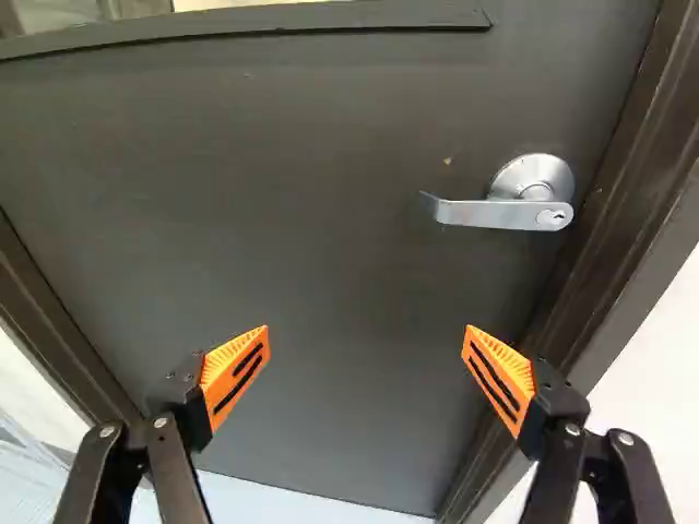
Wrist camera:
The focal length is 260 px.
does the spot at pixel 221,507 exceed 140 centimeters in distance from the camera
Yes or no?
no
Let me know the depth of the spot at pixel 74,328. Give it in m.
about 0.553 meters
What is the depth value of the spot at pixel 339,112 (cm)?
about 27.9 centimeters
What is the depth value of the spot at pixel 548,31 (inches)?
about 8.7 inches
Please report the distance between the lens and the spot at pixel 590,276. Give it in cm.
about 27.7 centimeters
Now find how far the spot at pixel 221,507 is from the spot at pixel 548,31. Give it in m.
about 1.163 meters
